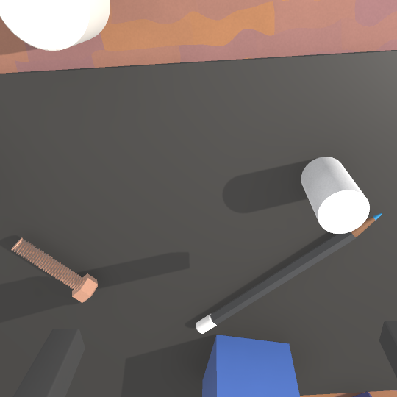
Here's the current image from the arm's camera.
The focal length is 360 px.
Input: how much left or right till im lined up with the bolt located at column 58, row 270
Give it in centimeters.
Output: left by 9.0 centimeters
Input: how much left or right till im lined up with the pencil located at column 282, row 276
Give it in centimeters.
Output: right by 2.9 centimeters
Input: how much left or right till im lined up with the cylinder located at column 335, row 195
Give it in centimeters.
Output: right by 4.1 centimeters
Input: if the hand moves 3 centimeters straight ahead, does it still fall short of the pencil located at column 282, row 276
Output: yes
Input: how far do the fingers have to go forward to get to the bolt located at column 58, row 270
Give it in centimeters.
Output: roughly 5.9 centimeters
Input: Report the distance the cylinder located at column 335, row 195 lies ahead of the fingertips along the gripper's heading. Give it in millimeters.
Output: roughly 35 millimeters
